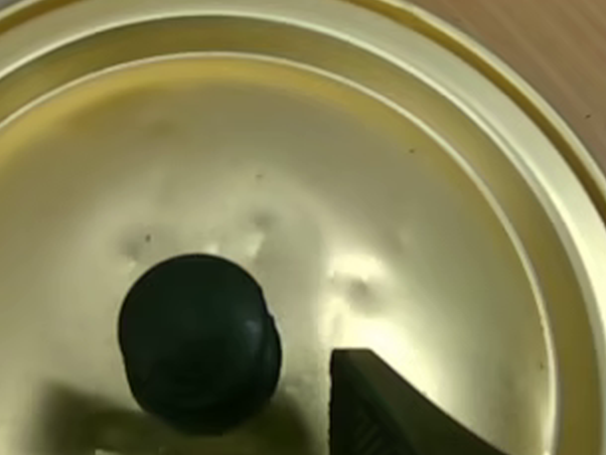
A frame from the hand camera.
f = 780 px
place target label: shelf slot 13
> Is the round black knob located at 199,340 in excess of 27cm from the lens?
No
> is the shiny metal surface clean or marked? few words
Marked with a few dark specks
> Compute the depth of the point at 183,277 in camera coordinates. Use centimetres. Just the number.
12.2
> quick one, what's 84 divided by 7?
84 divided by 7 is 12.
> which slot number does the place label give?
The label gives slot 13.
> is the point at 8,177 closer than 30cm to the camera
Yes
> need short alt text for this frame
Close-up of a black knob on a shiny gold-toned metal surface.
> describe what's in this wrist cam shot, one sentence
A close-up from above of a shiny gold-coloured metal lid or dish with a rounded black knob on it, a dark gripper-like part at the bottom edge, and a bit of brown surface in the top right corner.
